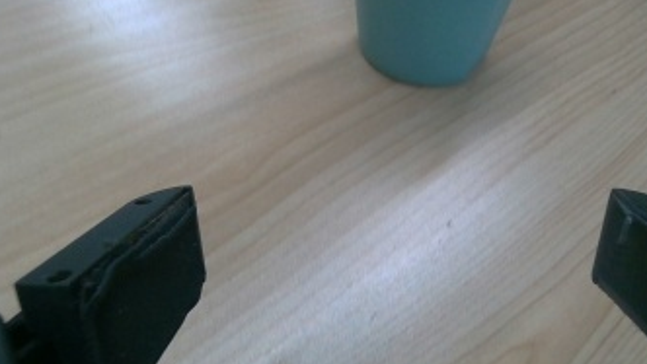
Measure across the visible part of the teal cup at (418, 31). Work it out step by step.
Real span ≈ 6.7 cm
Endpoints: (359, 31), (495, 31)
Apparent span = 495 - 359 = 136 px
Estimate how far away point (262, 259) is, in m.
0.164
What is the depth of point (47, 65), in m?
0.213
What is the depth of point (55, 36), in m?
0.225
